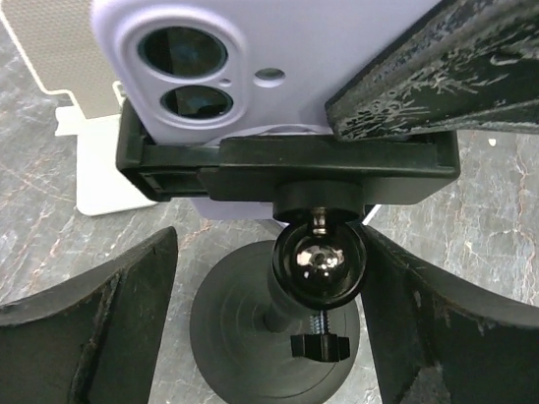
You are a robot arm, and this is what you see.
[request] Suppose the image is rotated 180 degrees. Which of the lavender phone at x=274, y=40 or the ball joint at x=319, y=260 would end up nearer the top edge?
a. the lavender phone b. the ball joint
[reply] b.
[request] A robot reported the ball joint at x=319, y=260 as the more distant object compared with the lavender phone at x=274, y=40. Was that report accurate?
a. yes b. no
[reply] a.
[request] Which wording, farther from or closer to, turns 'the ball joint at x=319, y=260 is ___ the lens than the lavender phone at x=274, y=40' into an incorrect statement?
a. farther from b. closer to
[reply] b.
